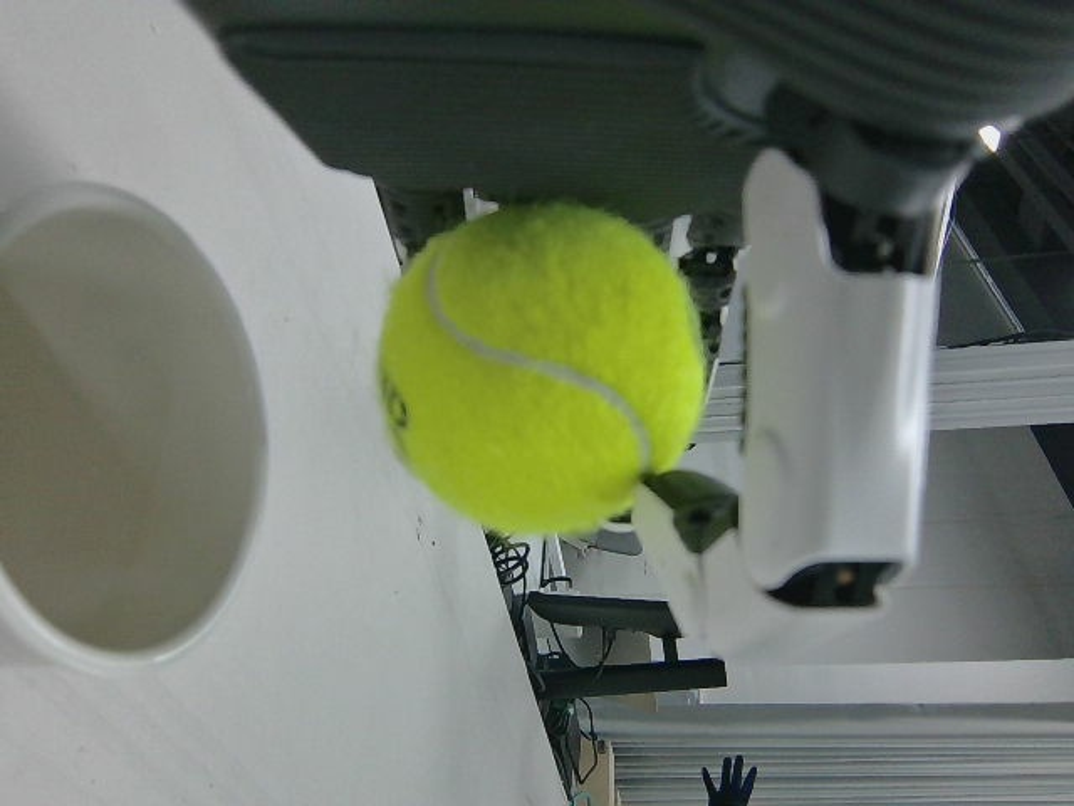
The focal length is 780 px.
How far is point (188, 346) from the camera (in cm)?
19.4
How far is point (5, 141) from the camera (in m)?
0.235
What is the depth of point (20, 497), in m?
0.196
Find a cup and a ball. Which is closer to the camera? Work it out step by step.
Cup: at (118, 422), depth ~ 20.2 cm
Ball: at (541, 360), depth ~ 10.3 cm
Depths: 10.3 < 20.2
Closer to the camera: ball
